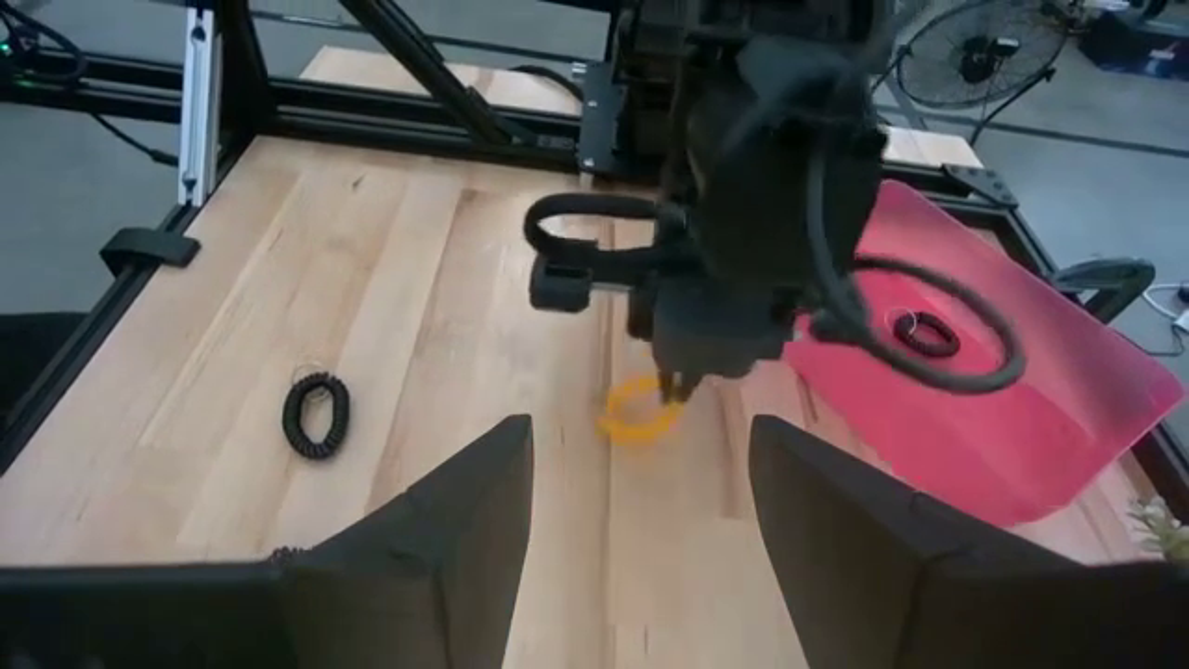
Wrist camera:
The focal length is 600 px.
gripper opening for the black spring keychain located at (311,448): 1.5 in
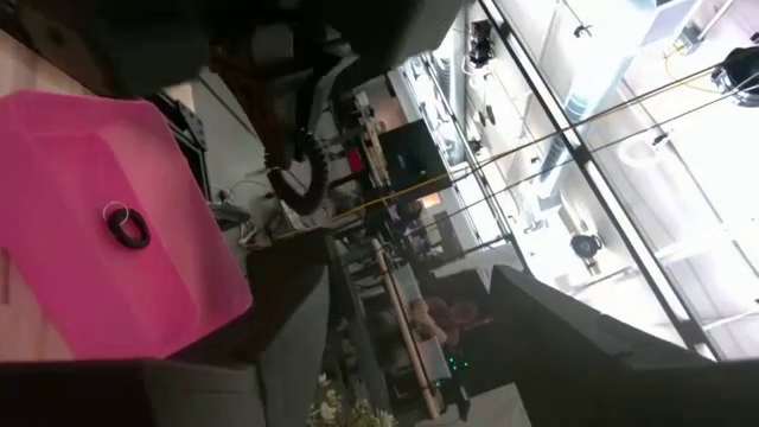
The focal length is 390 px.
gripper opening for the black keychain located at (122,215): 1.8 in
